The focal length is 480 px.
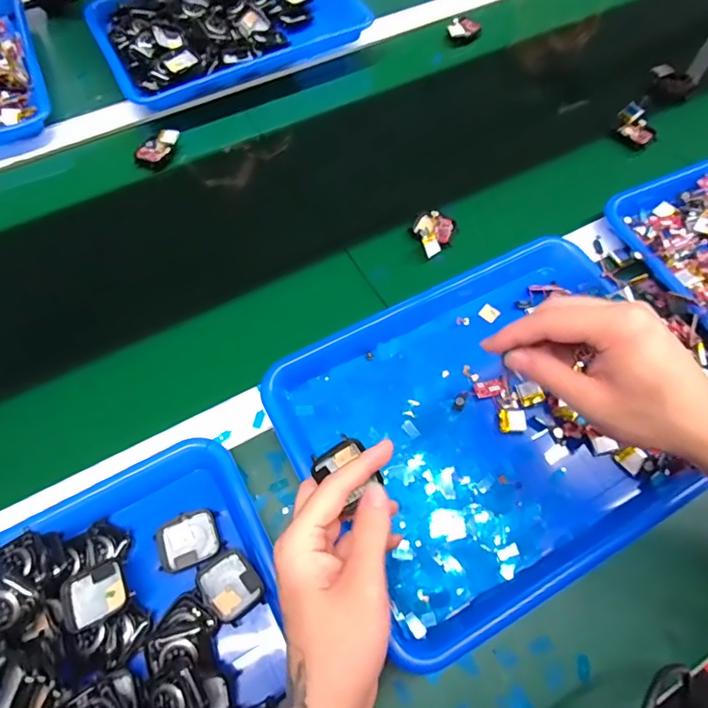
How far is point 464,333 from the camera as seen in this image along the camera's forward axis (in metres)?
0.446

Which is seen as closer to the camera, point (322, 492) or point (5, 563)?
point (322, 492)

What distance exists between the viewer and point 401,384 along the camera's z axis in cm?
42.5

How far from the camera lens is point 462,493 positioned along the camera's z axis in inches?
15.07

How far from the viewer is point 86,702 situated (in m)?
0.291

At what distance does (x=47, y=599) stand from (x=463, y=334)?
0.378 m

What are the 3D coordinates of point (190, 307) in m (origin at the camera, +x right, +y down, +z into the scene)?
(-0.349, -0.098, 1.022)

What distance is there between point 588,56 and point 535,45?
12.8cm

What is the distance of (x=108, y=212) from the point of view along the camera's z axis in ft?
2.980

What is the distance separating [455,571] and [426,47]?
640 mm

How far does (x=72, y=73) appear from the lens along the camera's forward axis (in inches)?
25.44

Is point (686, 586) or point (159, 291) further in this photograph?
point (159, 291)

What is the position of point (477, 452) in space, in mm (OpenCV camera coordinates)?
(102, 81, 399)

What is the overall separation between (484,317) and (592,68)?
1107 millimetres

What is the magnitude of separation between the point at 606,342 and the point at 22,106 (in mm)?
665

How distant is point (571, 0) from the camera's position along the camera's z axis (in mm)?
1100

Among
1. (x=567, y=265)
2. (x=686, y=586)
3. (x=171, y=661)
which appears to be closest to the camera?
(x=171, y=661)

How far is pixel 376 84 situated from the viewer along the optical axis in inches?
25.71

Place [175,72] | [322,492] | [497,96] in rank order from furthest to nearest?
[497,96]
[175,72]
[322,492]

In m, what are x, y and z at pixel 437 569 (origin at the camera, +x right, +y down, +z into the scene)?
(0.062, 0.159, 0.356)

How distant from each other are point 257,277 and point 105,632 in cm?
86.1

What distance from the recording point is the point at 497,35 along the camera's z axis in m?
1.228

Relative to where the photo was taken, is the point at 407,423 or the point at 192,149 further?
the point at 192,149
